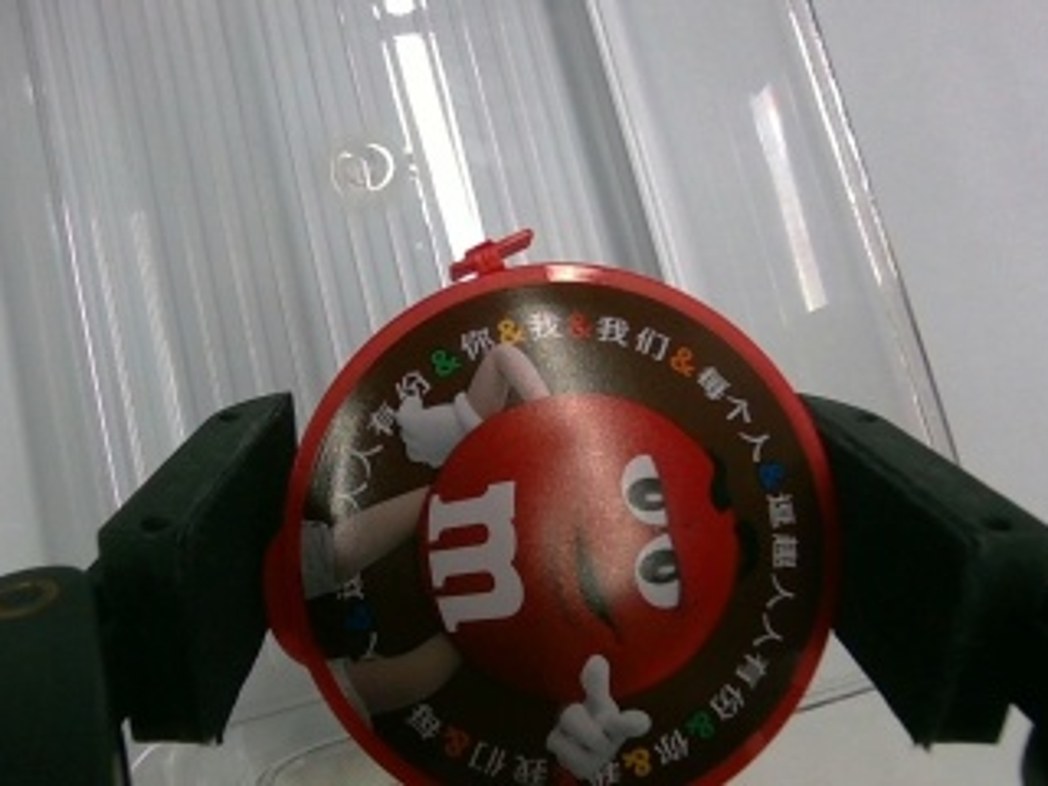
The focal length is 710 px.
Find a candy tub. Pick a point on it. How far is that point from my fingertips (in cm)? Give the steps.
Where the fingertips would meet: pixel (532, 433), depth ≈ 11.2 cm
Candy tub: pixel (555, 535), depth ≈ 7.8 cm
Ahead = object depth − fingertip depth = 7.8 − 11.2 = -3.4 cm
Right of the fingertips ≈ 0.0 cm
Down from the fingertips ≈ 0.9 cm
Straight-line distance = √(ahead² + right² + down²) = √((-3.4)² + 0.0² + 0.9²) = 3.5 cm
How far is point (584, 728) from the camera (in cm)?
7.7
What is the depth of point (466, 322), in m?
0.08
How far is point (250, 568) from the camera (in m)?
0.08
